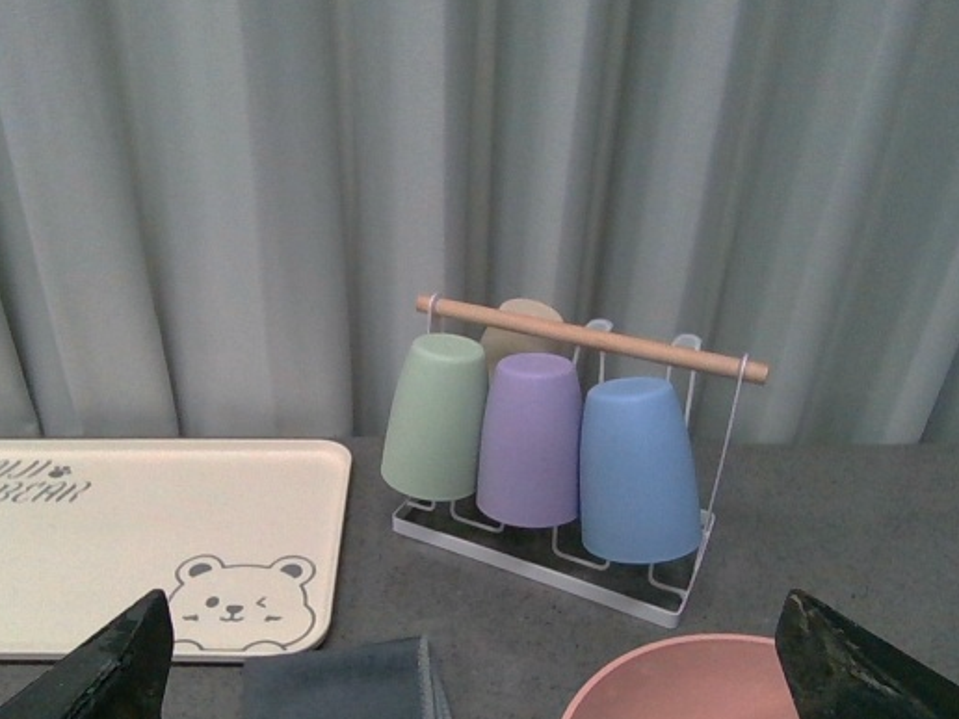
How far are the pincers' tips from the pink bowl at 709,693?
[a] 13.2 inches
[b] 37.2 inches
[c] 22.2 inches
a
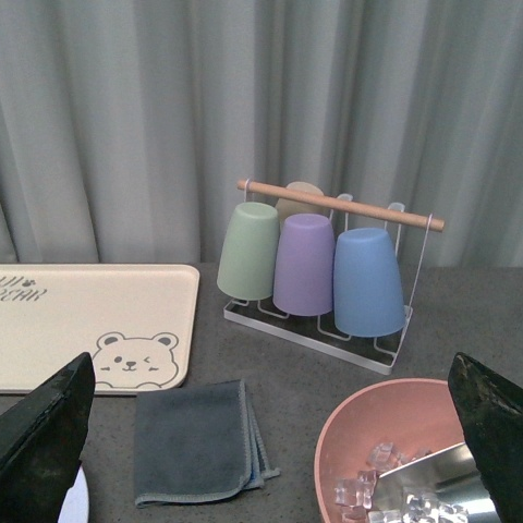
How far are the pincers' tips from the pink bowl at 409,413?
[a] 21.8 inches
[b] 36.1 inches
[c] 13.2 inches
c
